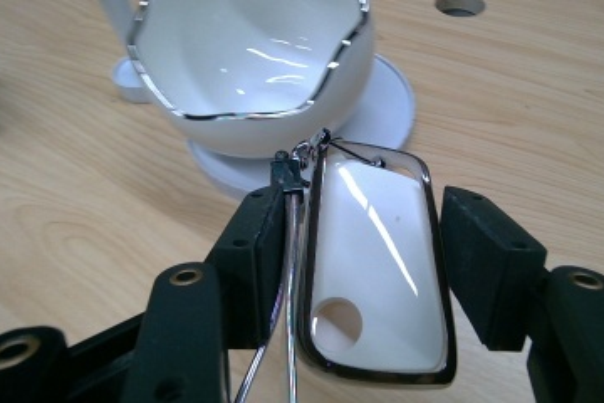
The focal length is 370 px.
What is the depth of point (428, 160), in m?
0.25
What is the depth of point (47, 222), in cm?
23.8
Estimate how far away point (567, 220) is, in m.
0.22
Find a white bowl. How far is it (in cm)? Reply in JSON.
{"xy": [254, 66], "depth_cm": 26.1}
